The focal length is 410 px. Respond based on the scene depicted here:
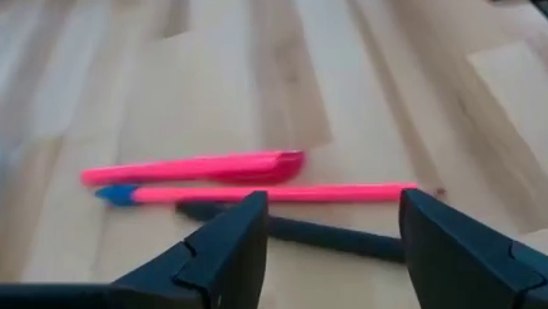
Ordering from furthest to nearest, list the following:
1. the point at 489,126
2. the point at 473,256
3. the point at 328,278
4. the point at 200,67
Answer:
1. the point at 200,67
2. the point at 489,126
3. the point at 328,278
4. the point at 473,256

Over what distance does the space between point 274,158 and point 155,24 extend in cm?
21.3

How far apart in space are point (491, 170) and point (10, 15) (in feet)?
1.674

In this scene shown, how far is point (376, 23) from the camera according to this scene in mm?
272

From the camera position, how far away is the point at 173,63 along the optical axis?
1.018 feet

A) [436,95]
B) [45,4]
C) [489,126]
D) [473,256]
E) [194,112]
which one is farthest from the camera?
[45,4]

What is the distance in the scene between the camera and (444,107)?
0.212 meters

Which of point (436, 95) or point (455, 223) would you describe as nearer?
point (455, 223)

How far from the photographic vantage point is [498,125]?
19.6 cm

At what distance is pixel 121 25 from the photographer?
37.2 centimetres

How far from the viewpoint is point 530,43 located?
0.222 meters

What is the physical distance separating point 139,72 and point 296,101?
139 millimetres

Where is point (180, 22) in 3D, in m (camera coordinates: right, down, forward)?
(-0.078, -0.112, 0.346)

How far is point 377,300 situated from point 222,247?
112 mm

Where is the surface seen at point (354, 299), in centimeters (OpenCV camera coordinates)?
(3.3, 5.9, 16.6)

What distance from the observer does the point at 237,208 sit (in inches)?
3.67

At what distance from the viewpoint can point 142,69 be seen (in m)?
0.316

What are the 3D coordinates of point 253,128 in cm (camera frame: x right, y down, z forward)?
(-1.2, -1.6, 24.3)

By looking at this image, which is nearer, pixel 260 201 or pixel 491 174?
pixel 260 201

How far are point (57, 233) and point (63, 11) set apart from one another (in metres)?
0.289

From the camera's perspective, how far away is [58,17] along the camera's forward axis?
16.63 inches

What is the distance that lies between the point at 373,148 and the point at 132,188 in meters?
0.132

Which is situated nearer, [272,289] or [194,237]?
[194,237]
